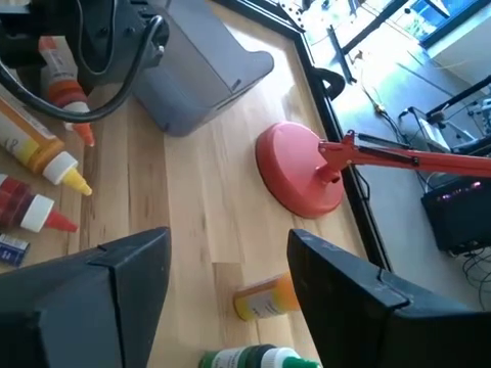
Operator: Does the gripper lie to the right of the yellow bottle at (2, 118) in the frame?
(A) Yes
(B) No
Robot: A
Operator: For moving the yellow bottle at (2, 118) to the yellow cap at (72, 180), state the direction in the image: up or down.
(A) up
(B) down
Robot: B
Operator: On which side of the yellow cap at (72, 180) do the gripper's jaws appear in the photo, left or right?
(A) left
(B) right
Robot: B
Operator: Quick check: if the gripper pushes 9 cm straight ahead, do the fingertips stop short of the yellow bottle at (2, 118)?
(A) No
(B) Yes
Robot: B
